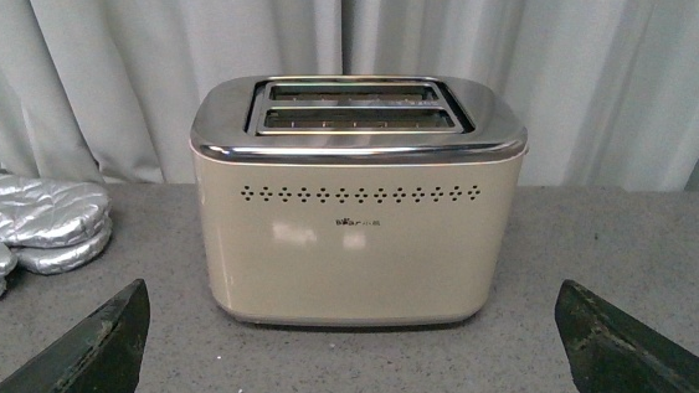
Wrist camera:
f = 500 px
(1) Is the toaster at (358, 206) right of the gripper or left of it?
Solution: Right
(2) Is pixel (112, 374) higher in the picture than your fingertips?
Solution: No
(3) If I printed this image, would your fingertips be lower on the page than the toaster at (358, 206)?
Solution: Yes
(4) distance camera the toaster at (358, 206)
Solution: 35.5 cm
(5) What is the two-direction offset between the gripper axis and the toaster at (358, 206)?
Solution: Right: 3.1 cm and down: 12.3 cm
